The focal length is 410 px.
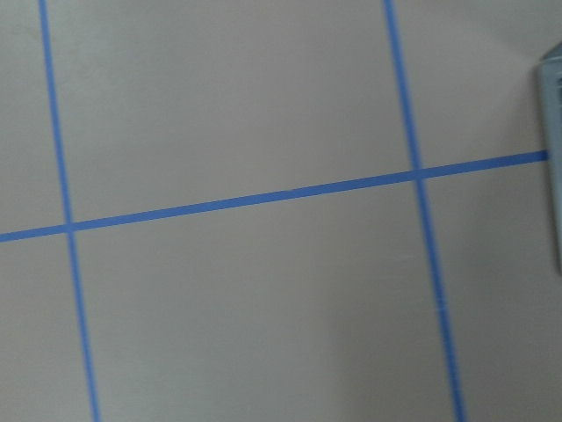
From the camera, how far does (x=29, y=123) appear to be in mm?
495

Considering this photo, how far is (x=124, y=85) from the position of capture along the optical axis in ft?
1.552

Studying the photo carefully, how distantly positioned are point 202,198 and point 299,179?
0.366 ft

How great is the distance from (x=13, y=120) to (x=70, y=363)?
30.4cm

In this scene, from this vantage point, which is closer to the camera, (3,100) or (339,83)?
(339,83)

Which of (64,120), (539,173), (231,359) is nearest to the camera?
(539,173)

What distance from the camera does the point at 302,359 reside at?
435mm

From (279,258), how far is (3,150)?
14.52 inches

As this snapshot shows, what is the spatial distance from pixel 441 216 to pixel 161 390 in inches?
14.29

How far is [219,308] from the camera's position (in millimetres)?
452

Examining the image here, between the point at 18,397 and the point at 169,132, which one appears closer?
the point at 169,132

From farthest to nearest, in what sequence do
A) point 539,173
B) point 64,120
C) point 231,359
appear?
1. point 64,120
2. point 231,359
3. point 539,173

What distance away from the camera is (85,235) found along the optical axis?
1.584 ft

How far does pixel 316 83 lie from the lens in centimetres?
43.3

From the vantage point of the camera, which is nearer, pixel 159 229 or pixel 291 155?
pixel 291 155

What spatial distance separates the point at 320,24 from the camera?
43.2 centimetres

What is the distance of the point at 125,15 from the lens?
47.3cm

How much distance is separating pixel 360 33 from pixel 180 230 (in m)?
0.287

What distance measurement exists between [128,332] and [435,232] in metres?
0.358

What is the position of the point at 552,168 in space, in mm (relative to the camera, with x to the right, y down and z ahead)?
(261, -43, 390)

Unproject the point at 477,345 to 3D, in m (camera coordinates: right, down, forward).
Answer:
(0.194, 0.132, 0.403)

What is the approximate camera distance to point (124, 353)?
18.66 inches

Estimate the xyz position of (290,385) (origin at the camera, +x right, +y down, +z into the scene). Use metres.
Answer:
(0.010, 0.185, 0.438)
